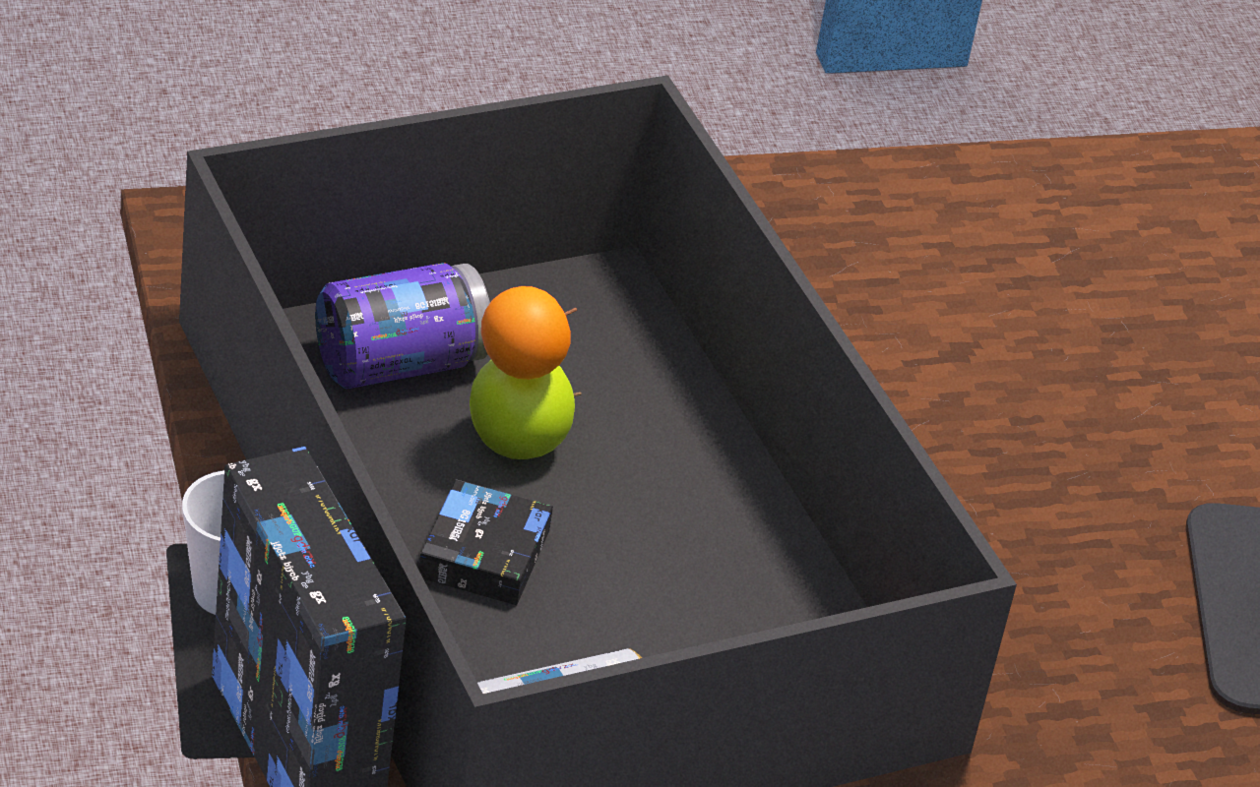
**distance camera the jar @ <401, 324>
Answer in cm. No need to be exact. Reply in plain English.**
Depth: 269 cm.

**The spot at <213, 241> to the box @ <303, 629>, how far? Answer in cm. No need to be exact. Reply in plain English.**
Best guess: 46 cm.

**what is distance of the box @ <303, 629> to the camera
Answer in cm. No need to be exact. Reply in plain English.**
It's 228 cm away.

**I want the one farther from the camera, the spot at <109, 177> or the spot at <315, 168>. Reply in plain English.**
I'd go with the spot at <109, 177>.

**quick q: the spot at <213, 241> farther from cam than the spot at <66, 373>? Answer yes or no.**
No.

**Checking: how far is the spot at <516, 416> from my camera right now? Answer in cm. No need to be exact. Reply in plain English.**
264 cm, roughly.

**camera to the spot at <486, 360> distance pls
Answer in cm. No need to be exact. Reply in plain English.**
Somewhere near 278 cm.

